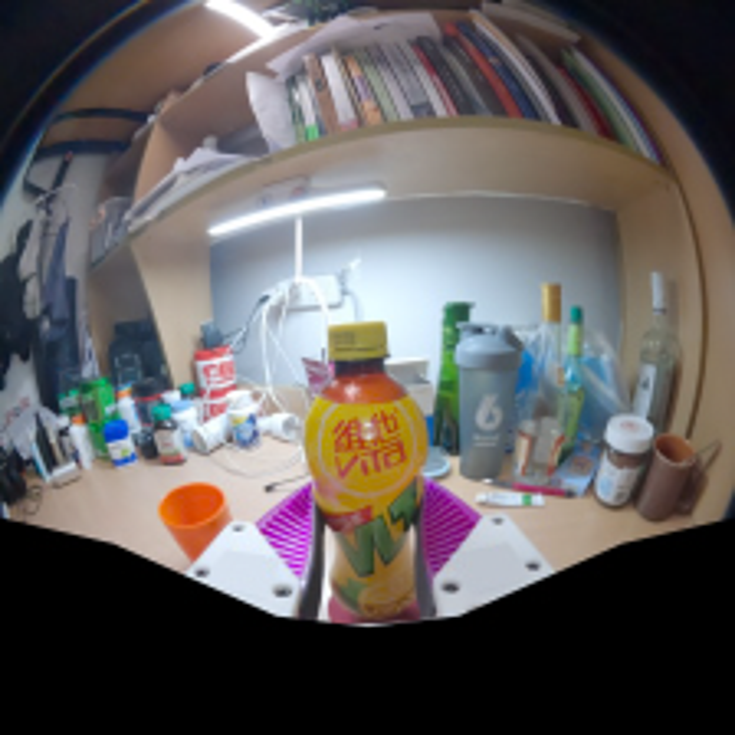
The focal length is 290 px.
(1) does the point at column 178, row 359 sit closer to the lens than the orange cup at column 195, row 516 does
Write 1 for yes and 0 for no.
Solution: 0
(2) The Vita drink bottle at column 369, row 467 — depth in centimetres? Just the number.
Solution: 9.9
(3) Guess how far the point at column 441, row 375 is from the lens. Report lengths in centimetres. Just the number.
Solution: 46.2
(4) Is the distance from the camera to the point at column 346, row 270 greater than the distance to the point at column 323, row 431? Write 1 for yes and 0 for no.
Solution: 1
